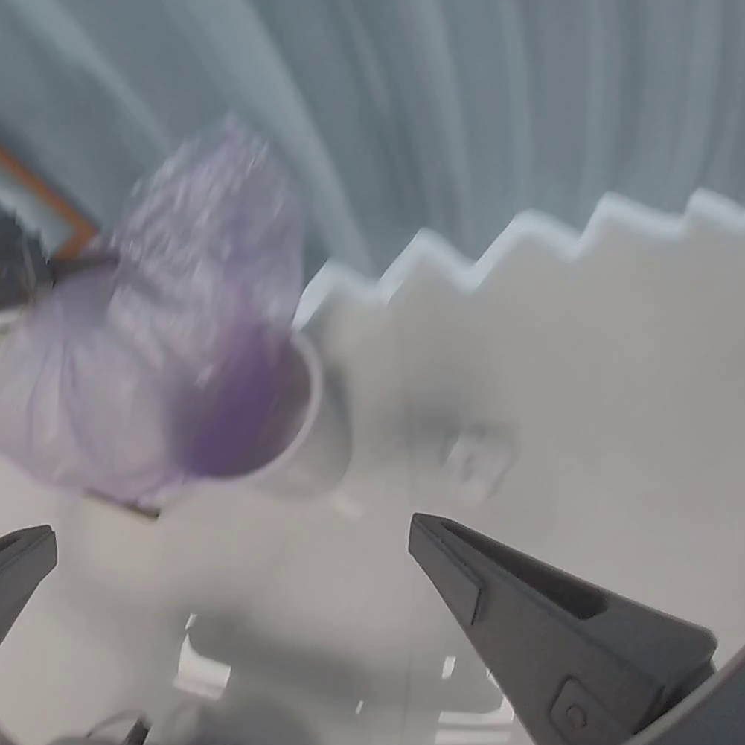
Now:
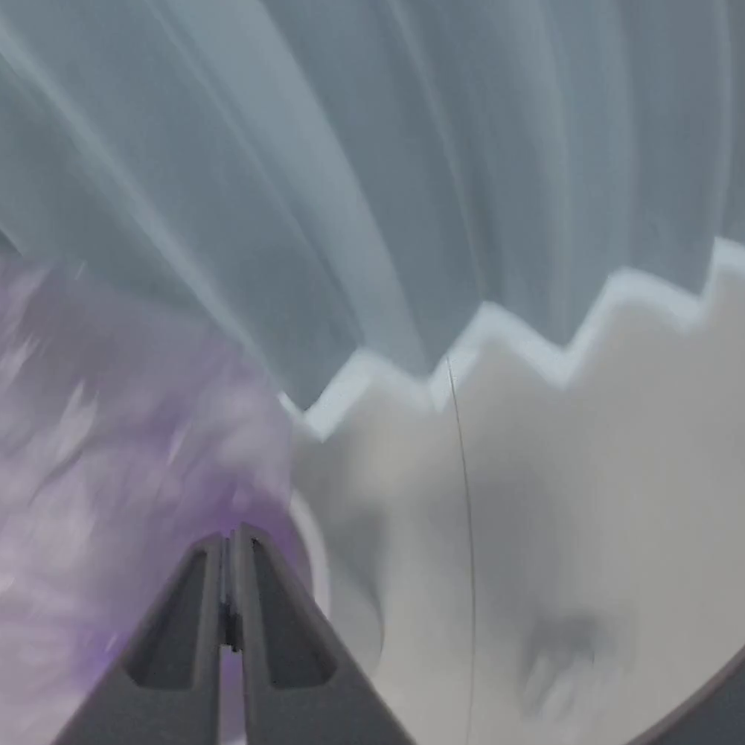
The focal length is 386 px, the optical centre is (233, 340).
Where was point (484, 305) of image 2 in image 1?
[419, 233]
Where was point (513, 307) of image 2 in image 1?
[439, 234]
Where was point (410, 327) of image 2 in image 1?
[362, 246]
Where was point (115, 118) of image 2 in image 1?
[167, 106]
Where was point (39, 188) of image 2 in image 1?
[92, 148]
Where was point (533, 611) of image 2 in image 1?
[447, 425]
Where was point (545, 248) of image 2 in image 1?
[449, 193]
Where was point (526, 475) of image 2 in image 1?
[441, 342]
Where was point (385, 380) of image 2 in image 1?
[345, 284]
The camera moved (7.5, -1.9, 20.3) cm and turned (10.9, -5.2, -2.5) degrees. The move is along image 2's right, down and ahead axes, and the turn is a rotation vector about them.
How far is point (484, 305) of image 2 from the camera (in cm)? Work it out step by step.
Match in image 1: (419, 233)
Lens distortion: too large to triangulate
Depth: about 45.9 cm
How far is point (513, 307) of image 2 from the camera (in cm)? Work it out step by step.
Match in image 1: (439, 234)
Lens distortion: too large to triangulate
Depth: about 41.4 cm
